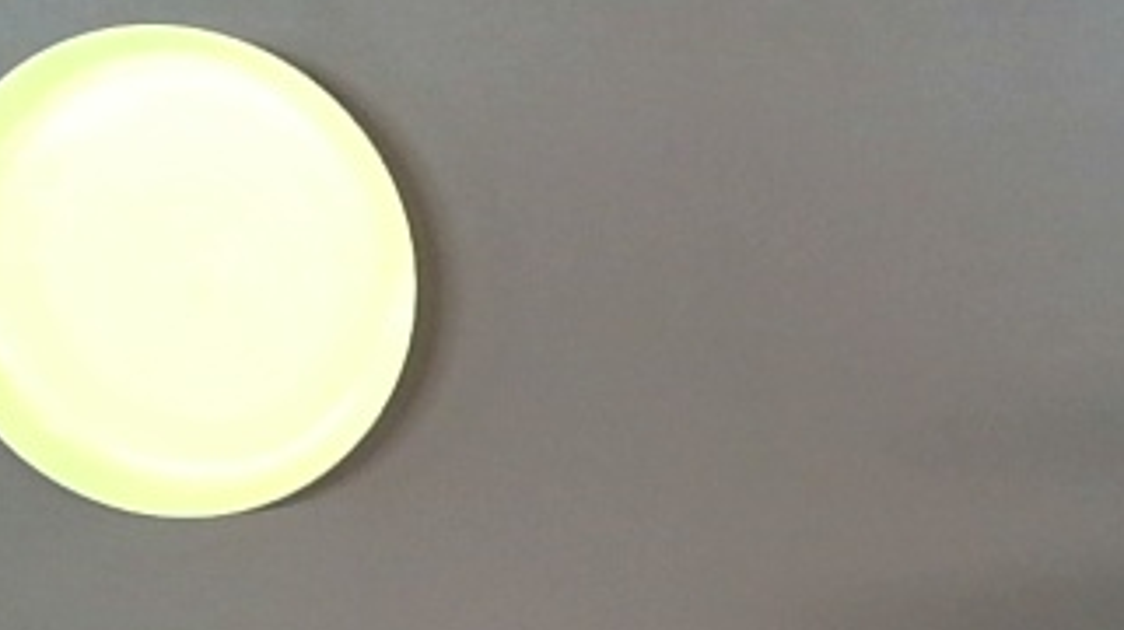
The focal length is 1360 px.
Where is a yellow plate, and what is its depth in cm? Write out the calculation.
Pixel: (169, 253)
Edge pixels: (169, 26), (169, 516)
Apparent size = 516 - 26 = 490 px
Actual size ≈ 18.7 cm
Depth = focal length * actual size / apparent size = 1360 * 18.7 / 490 = 51.9 cm
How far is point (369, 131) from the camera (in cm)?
51.6
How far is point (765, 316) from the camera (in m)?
0.530
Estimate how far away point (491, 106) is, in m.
0.514
